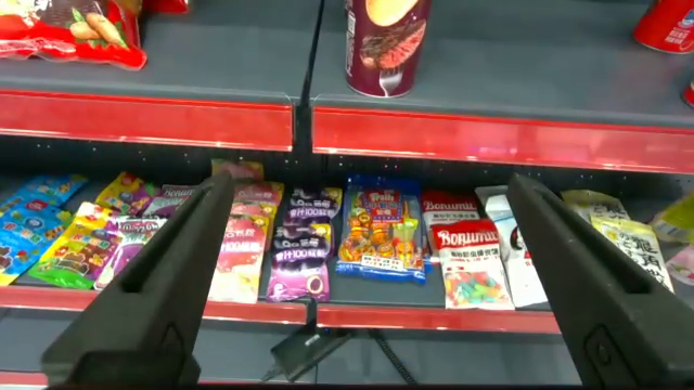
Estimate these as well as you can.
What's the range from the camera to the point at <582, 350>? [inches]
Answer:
3.4 in
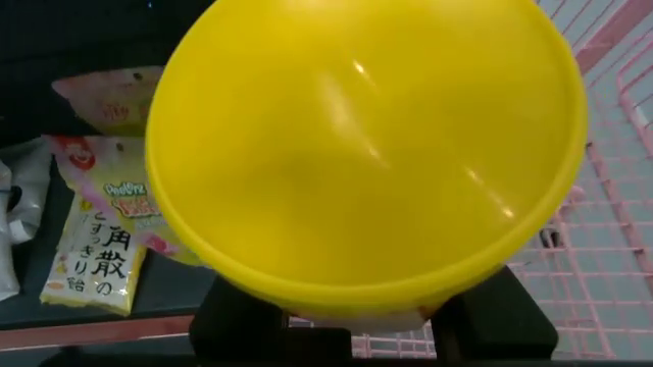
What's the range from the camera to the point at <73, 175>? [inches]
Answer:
13.3 in
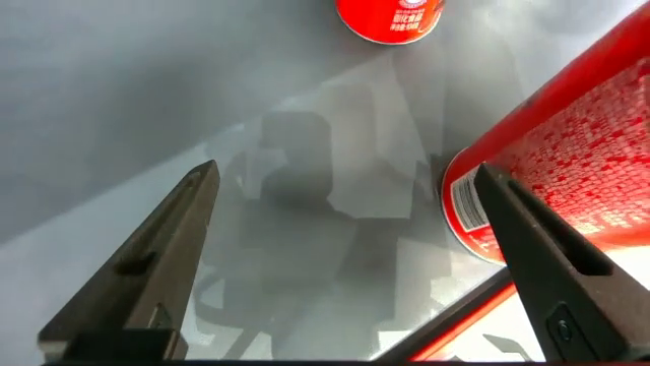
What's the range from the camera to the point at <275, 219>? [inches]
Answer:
6.8 in
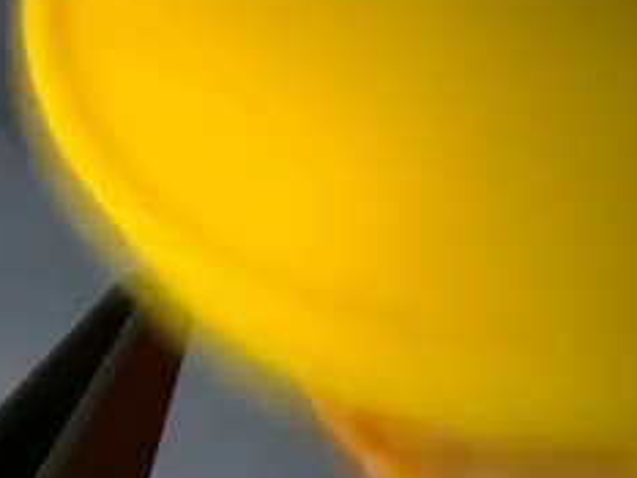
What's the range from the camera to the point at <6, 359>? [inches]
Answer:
12.0 in
